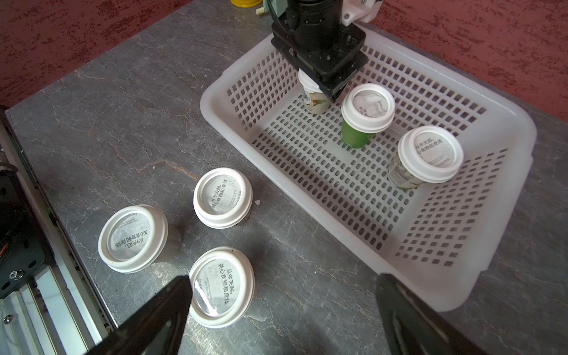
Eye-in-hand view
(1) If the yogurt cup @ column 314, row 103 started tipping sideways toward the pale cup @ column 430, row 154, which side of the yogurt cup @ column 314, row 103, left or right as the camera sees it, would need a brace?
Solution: right
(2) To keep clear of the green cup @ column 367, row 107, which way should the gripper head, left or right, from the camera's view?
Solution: left
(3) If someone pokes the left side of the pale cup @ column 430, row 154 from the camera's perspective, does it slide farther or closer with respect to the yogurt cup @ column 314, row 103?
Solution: farther
